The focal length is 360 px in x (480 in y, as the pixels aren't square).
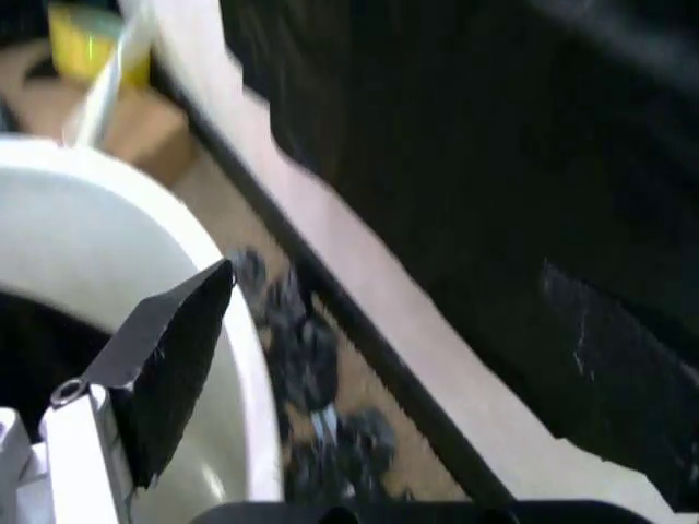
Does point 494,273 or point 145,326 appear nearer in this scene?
point 145,326

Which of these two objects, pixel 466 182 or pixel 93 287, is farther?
pixel 93 287

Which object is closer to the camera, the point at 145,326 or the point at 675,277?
the point at 145,326

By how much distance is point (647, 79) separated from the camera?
3.72 inches

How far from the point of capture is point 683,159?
9.5 cm

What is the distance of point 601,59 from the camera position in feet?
0.328

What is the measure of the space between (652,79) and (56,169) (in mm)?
220

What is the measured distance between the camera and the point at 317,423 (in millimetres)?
382

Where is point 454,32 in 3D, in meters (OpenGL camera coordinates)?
(0.041, 0.064, -0.130)

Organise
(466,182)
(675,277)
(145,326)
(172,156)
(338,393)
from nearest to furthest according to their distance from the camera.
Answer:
(145,326), (675,277), (466,182), (338,393), (172,156)

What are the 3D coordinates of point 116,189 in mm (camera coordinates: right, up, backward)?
(-102, 25, -158)

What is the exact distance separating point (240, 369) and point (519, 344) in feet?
0.400

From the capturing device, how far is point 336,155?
0.214 metres

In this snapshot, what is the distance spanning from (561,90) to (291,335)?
352 mm

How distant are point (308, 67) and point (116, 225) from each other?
0.118 meters

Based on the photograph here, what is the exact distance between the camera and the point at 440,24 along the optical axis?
133 mm

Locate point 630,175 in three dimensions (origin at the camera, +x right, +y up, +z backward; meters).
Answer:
(0.085, 0.020, -0.104)

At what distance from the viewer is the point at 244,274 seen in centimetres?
44.6

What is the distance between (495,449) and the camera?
0.992ft

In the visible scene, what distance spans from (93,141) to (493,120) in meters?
0.457

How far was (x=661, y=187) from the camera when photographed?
0.328 ft

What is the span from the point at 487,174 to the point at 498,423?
206mm

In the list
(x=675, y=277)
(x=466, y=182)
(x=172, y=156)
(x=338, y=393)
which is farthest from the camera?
(x=172, y=156)
